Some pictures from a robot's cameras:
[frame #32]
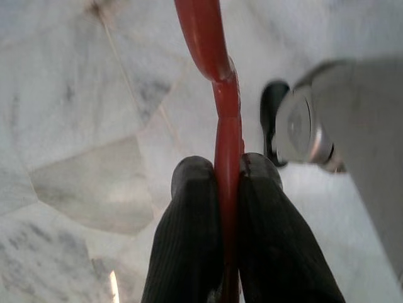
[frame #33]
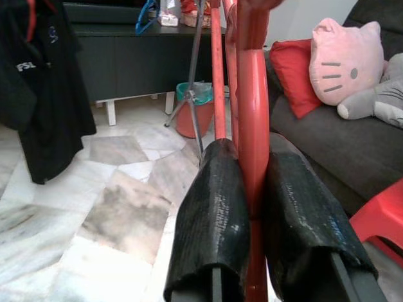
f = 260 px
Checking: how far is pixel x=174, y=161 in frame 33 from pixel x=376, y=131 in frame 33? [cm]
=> 91.4
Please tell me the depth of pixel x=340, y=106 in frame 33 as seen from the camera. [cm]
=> 107.0
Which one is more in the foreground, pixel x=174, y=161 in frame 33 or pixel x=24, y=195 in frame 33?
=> pixel x=24, y=195 in frame 33
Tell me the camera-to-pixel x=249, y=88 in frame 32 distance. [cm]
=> 59.5
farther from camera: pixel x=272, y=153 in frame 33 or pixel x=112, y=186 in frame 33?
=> pixel x=112, y=186 in frame 33
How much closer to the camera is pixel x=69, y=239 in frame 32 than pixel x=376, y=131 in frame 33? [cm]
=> 29.5
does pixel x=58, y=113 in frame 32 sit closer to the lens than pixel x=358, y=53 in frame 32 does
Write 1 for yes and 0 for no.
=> 0
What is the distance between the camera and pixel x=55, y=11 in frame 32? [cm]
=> 61.3
